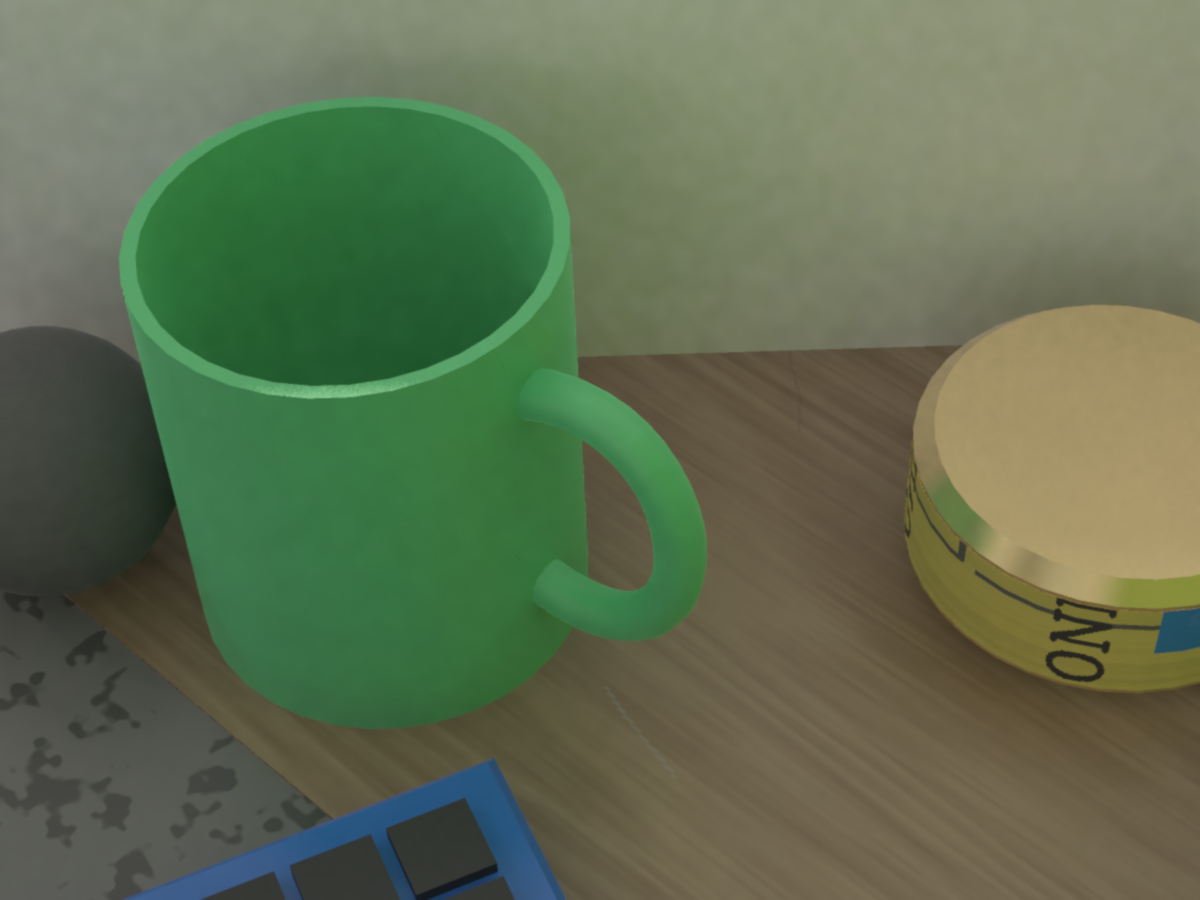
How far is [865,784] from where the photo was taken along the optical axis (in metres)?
0.44

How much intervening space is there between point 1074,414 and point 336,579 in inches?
6.14

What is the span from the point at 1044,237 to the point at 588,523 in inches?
4.76

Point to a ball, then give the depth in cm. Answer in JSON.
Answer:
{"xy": [75, 462], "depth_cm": 44.6}

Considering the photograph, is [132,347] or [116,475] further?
[132,347]

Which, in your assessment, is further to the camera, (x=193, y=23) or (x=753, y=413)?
(x=753, y=413)

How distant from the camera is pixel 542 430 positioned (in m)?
0.42

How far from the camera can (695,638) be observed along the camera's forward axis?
0.47 meters

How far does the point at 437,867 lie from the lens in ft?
1.36

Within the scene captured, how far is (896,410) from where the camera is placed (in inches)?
20.21

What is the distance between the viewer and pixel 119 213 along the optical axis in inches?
19.47

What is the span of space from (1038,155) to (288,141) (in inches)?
6.38

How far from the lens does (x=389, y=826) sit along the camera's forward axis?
1.391 feet

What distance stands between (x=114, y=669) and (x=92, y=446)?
52 millimetres

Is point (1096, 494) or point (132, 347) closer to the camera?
point (1096, 494)

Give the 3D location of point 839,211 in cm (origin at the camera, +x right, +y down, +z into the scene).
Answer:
(5.3, -5.3, 49.7)

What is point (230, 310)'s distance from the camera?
1.513 ft

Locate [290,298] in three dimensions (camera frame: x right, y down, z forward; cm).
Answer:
(-6.5, -3.2, 47.1)
